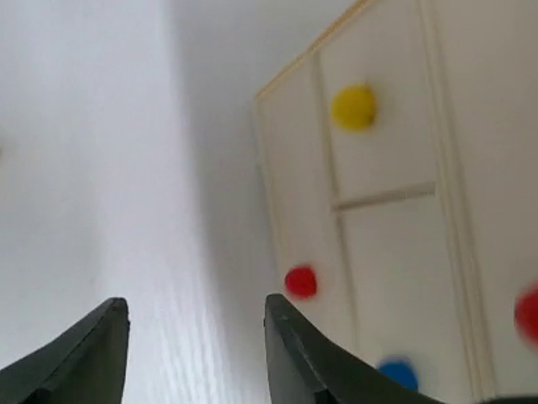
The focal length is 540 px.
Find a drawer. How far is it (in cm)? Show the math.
Position in the image: (376, 52)
Edges: (365, 3), (387, 193)
Span in pixels = √((387 - 365)² + (193 - 3)²) = 191 px
Real span ≈ 7.2 cm
Distance from the camera = focal length × real span / span in pixels = 540 × 7.2 / 191 = 20.4 cm
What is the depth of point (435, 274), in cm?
18.5
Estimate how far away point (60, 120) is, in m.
0.299
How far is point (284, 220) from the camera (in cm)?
30.8
